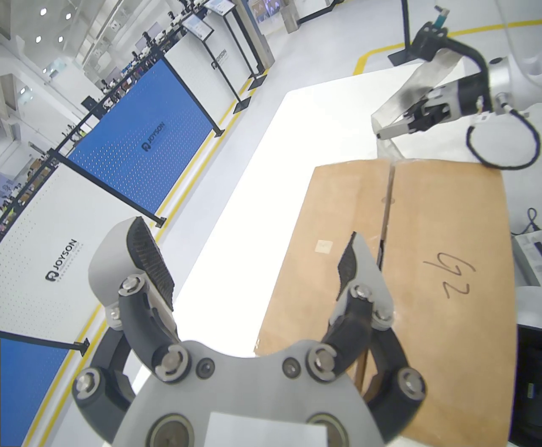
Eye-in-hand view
Looking at pixel column 229, row 332 and pixel column 197, row 202, what sits nearer the lens is pixel column 229, row 332.
The distance of pixel column 229, row 332 from pixel column 209, row 75 is about 3.10 m.
The distance from the camera to pixel column 203, row 172 is 2.49 m.
Seen from the camera, pixel column 218, row 119 lies at a depth of 2.83 m.
Pixel column 256, row 65 has a depth from the camera of 3.17 m.
Along the camera's viewing axis, pixel column 209, row 75 is 2.57 m out.
Relative to the camera, pixel column 198, row 105 sits at a depth of 2.51 m.
Taking depth into account, pixel column 203, row 172 and pixel column 198, row 105 are 0.87 m apart.
